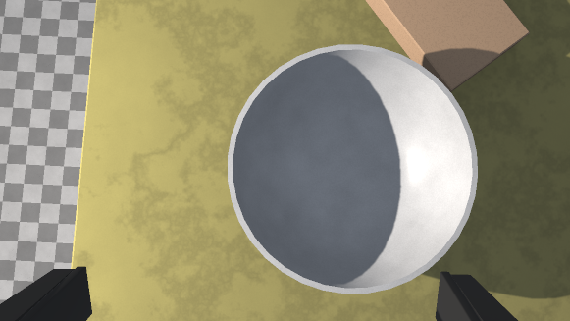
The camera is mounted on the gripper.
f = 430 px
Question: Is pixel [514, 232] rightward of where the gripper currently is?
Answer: Yes.

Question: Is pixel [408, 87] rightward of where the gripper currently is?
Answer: Yes.

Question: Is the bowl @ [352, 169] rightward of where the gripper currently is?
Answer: Yes.

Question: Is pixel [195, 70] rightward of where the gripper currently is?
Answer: No.

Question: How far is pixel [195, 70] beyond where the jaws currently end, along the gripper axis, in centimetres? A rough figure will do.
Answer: 20cm.

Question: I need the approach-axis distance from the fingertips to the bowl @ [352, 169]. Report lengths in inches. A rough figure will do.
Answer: 7in.

